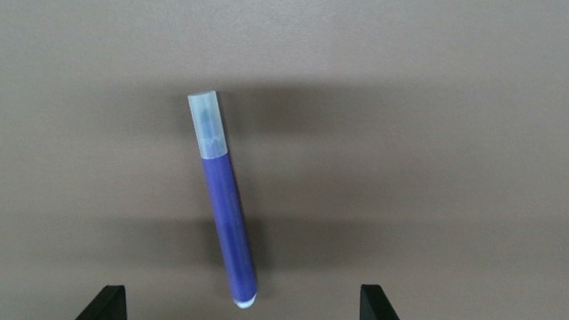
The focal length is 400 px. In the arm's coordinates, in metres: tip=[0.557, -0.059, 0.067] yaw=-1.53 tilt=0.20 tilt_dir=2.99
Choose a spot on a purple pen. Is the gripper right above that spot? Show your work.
Purple pen: pixel (226, 201)
Spot straight below the gripper: (255, 216)
Gap right in the picture ≈ -0.015 m
Gap up in the picture ≈ 0.015 m
Picture right, in the arm's axes = (cos(yaw), sin(yaw)) = (cos(-1.53), sin(-1.53)) = (0.041, -0.999)
Picture up, in the arm's axes = (-sin(yaw), cos(yaw)) = (0.999, 0.041)
Move = gap right × picture right + gap up × picture up = -0.015 × (0.041, -0.999) + 0.015 × (0.999, 0.041) = (0.014, 0.016) m
New position = tip + move = (0.557, -0.059) + (0.014, 0.016) = (0.571, -0.043) m
Distance to move = √(0.014² + 0.016²) = 0.021 m
Lined up (within 0.02 m)? 0.021 ≥ 0.02, so no
